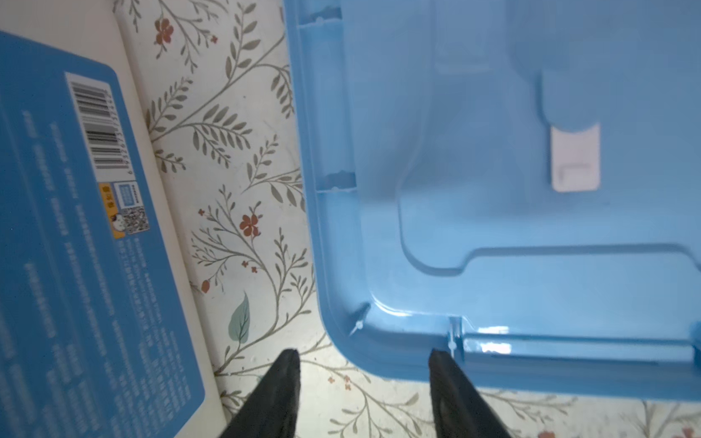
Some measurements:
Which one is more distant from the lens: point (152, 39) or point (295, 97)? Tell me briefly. Of point (152, 39) and point (295, 97), the one sitting further away is point (152, 39).
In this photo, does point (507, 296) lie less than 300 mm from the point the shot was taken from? Yes.
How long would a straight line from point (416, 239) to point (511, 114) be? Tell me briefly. Point (416, 239) and point (511, 114) sit about 72 mm from each other.
